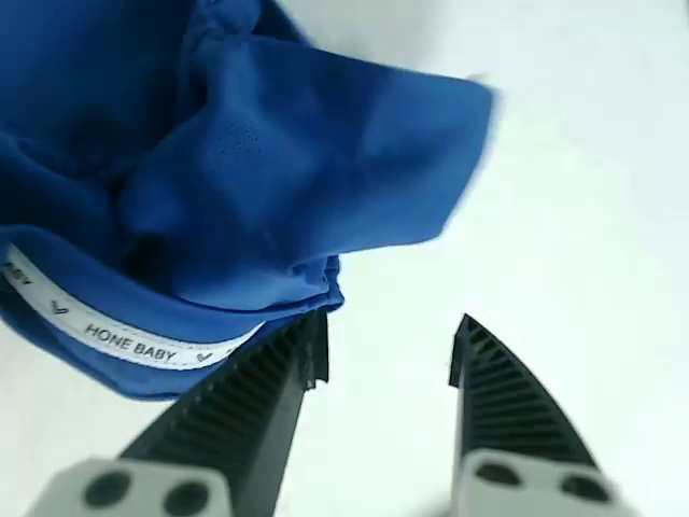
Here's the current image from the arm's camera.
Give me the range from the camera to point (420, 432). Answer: 26.5 centimetres
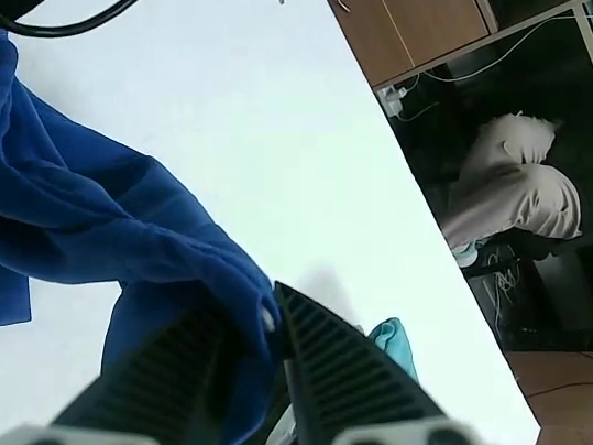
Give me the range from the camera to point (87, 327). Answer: 26.2 centimetres
